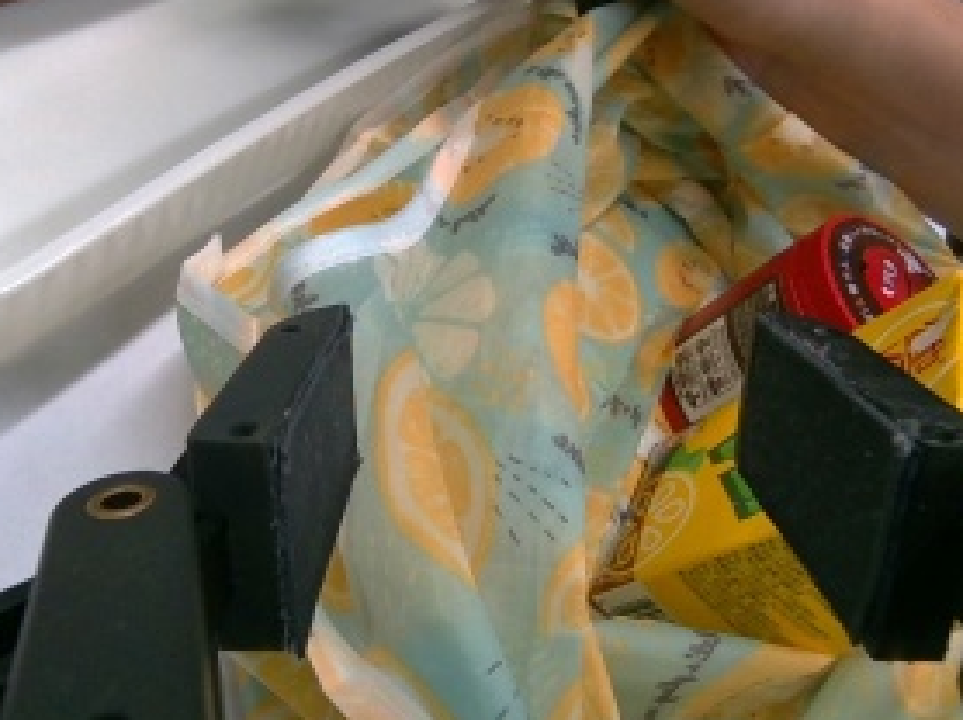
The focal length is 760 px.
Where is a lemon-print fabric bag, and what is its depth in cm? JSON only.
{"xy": [472, 240], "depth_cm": 16.5}
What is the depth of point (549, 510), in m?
0.129
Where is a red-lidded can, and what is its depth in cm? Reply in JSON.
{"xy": [850, 271], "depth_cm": 21.3}
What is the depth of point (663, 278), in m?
0.293
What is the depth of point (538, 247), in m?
0.159
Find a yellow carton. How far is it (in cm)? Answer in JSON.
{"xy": [957, 334], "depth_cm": 15.5}
